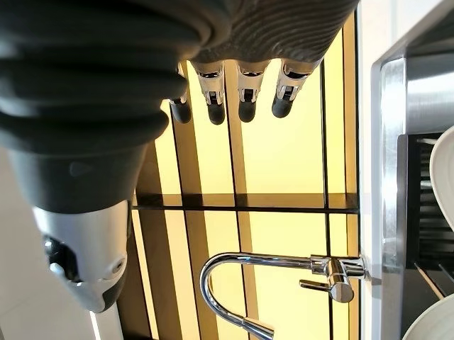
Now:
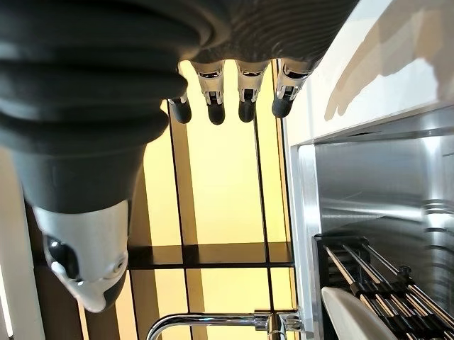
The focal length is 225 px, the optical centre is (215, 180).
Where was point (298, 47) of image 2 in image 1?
on the gripper
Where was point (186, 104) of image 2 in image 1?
on the gripper
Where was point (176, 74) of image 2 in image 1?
on the gripper
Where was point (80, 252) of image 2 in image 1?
on the gripper
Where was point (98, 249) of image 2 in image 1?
on the gripper
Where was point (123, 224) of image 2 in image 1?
on the gripper
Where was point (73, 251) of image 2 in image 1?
on the gripper
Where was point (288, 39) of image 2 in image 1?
on the gripper
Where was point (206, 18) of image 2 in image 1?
on the gripper
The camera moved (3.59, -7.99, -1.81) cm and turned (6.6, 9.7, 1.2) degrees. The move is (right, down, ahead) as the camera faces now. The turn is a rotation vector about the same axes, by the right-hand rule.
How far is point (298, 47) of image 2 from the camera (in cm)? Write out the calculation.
Same point in image 1: it moves with the camera, so can't triangulate
Depth by eye ~ 8.3 cm
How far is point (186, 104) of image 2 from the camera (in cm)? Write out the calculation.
Same point in image 1: it moves with the camera, so can't triangulate
Depth by eye ~ 15.5 cm
